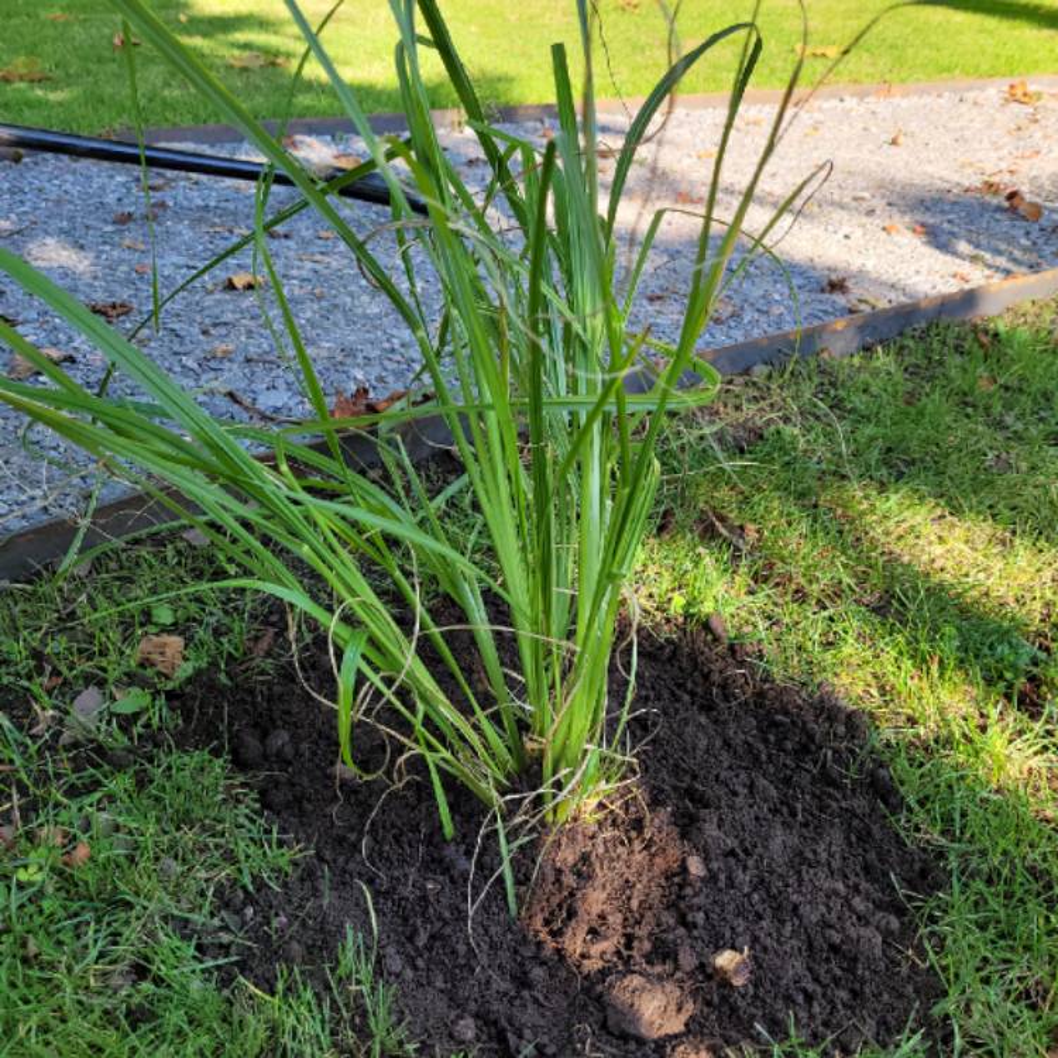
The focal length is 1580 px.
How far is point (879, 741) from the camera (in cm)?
136.6
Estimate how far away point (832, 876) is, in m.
1.26
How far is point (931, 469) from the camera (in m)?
1.73
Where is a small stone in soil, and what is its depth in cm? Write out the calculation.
Location: (646, 1007)
Endpoints: (605, 1002), (693, 1012)
Size in pixels = sqrt((693 - 605)**2 + (1012 - 1002)**2) = 89 px
Actual size ~ 6.5 cm
Depth = focal length * actual size / size in pixels = 1580 * 6.5 / 89 = 115.4 cm
